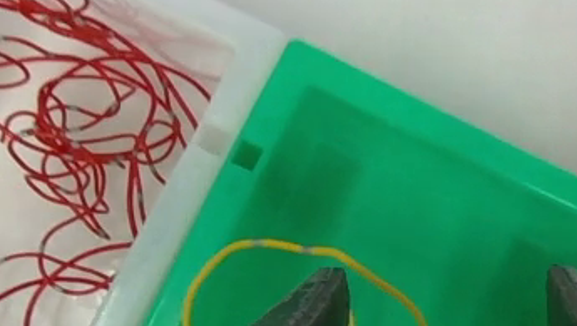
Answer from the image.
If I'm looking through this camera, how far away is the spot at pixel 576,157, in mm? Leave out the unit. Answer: 270
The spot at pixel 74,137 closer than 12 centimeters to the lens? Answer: No.
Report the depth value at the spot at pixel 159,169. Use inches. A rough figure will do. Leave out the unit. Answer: 11
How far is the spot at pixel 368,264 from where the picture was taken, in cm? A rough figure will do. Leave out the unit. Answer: 26
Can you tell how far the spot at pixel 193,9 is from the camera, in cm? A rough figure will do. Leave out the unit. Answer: 21
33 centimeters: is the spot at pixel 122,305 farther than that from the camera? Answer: No.
